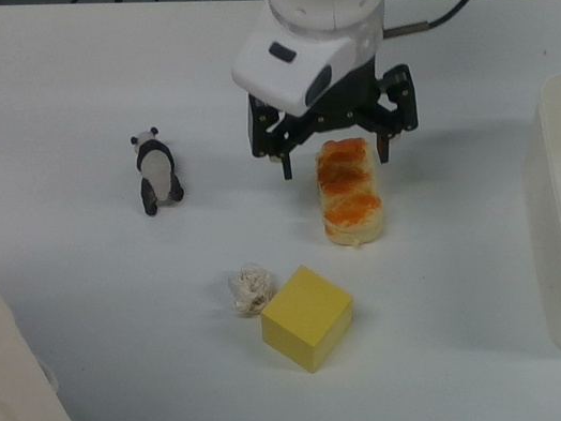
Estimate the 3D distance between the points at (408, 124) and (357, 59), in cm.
13.8
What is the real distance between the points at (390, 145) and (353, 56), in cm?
17.6
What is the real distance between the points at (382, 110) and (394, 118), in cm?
1.3
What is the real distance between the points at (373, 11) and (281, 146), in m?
0.182
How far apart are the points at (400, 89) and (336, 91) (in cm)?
7.6
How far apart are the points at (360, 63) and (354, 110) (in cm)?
6.8
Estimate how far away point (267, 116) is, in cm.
81.3
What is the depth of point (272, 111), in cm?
82.1
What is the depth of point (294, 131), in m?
0.846
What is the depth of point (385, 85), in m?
0.819
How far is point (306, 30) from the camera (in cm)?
70.0
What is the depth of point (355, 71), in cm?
75.4
